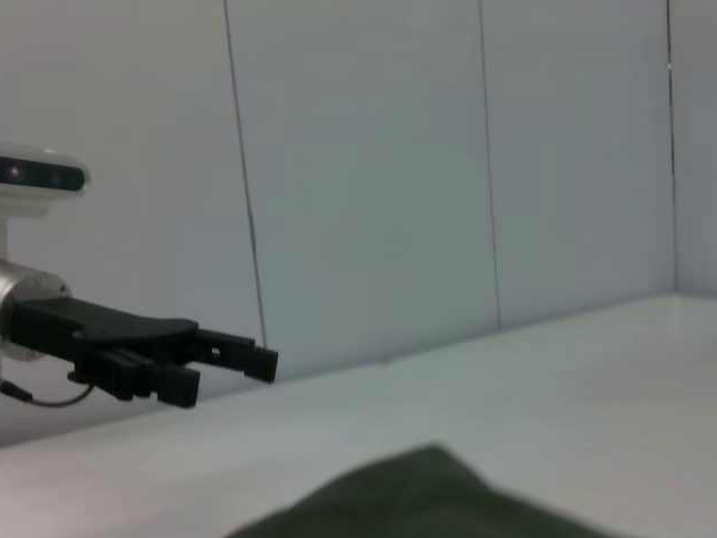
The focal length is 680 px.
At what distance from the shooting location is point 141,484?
0.60 meters

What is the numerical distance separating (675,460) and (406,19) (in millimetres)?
664

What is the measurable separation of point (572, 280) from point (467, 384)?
1.338 ft

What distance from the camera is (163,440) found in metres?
0.71

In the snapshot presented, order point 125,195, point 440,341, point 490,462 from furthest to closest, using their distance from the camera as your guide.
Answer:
point 440,341
point 125,195
point 490,462

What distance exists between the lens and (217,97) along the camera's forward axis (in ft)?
2.79

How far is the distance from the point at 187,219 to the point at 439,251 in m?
0.37

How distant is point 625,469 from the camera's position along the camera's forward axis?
53.4 cm

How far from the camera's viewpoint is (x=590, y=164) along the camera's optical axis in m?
1.12

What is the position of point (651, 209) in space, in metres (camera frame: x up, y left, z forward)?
(0.102, -0.502, 1.182)

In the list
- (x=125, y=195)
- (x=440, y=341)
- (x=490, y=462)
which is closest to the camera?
(x=490, y=462)

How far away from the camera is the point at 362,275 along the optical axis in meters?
0.95

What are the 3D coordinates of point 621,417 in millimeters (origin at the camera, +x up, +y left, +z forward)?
(-139, -247, 648)

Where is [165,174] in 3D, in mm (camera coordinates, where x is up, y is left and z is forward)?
(113, 231, 829)

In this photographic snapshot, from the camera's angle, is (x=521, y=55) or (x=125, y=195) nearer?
(x=125, y=195)

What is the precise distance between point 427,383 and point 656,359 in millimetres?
279

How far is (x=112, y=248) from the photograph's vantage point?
80.7 centimetres

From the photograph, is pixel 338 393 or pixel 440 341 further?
pixel 440 341

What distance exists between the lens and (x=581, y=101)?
1.10 m

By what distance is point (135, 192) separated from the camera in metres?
0.81

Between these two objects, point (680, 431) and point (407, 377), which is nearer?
point (680, 431)

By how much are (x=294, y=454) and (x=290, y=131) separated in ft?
1.43

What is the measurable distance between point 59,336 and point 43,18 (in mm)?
496
